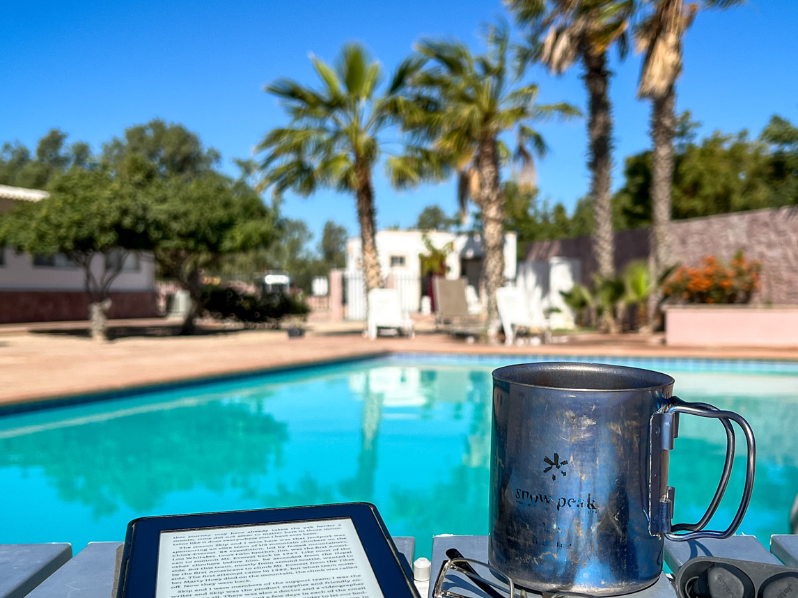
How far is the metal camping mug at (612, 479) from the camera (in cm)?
85.5
